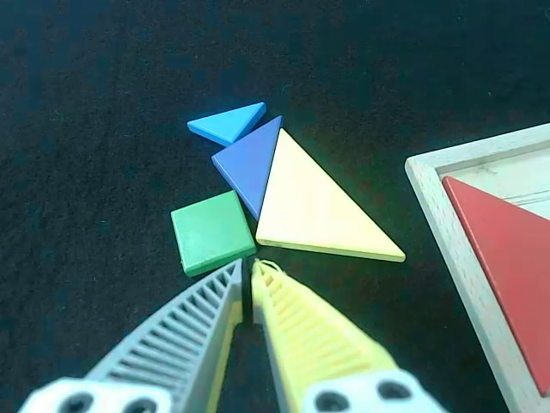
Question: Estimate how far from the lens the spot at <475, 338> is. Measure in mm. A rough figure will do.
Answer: 151 mm

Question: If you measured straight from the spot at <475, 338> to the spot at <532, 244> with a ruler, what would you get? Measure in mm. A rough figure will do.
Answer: 46 mm

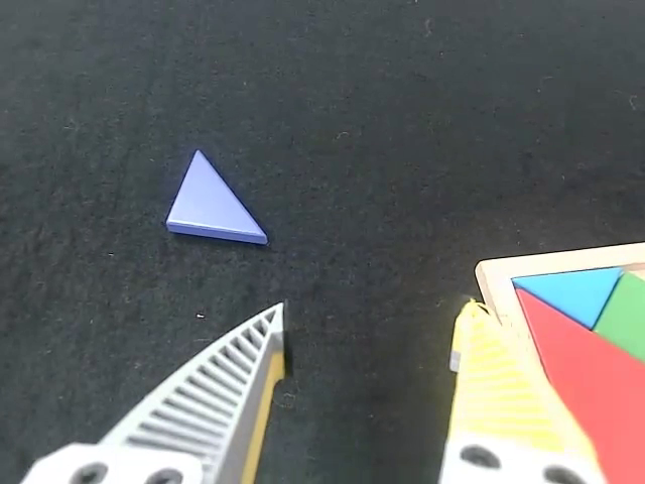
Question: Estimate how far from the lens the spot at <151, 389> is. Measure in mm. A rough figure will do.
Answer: 172 mm

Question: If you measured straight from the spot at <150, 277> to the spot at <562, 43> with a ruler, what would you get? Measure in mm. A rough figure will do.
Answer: 268 mm

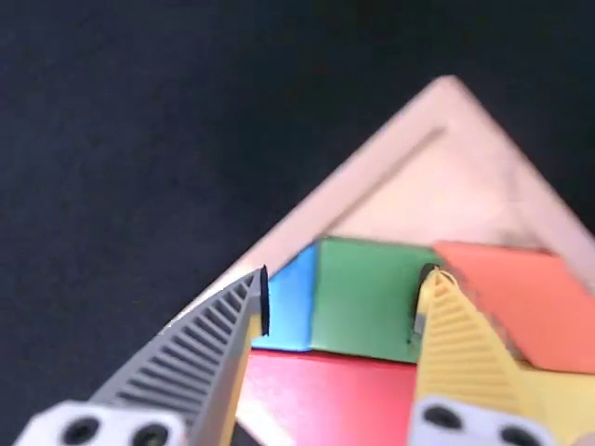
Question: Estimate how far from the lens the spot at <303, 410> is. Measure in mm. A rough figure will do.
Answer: 139 mm

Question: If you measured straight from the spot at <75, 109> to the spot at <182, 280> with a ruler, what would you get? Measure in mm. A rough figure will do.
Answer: 63 mm

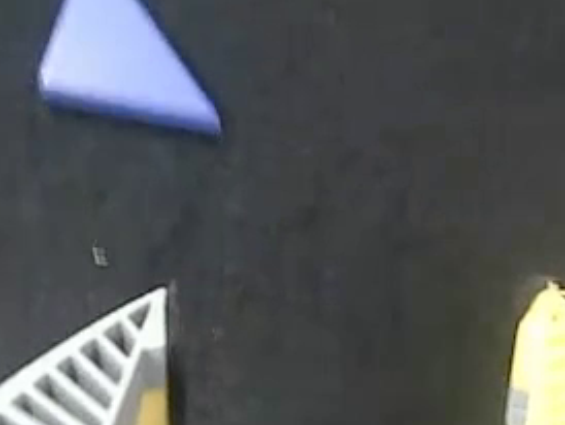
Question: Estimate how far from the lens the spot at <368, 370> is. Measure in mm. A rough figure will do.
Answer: 209 mm

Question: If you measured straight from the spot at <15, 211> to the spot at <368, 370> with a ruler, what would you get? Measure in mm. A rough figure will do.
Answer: 91 mm

